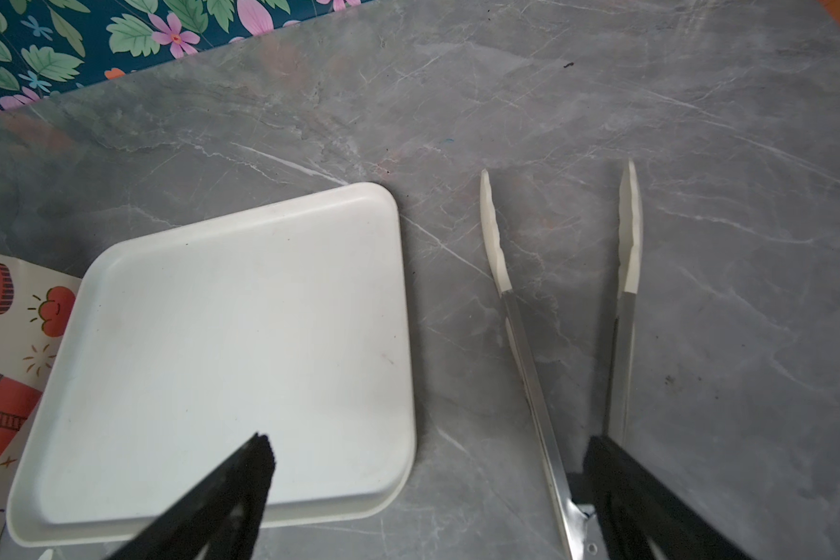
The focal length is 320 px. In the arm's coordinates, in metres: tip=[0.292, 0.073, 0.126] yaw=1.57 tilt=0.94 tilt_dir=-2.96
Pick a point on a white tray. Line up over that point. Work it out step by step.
White tray: at (239, 328)
Where the gripper would land: (468, 442)
Error right in the picture ≈ -0.177 m
Error up in the picture ≈ 0.076 m
Picture right, in the arm's axes = (cos(yaw), sin(yaw)) = (cos(1.57), sin(1.57)) = (0.001, 1.000)
Picture up, in the arm's axes = (-sin(yaw), cos(yaw)) = (-1.000, 0.001)
Move = error right × picture right + error up × picture up = -0.177 × (0.001, 1.000) + 0.076 × (-1.000, 0.001) = (-0.076, -0.177) m
Target = tip + move = (0.292, 0.073) + (-0.076, -0.177) = (0.216, -0.104) m
Distance to move = √((-0.076)² + (-0.177)²) = 0.193 m
Lined up to begin with (within 0.02 m)? 0.193 ≥ 0.02, so no
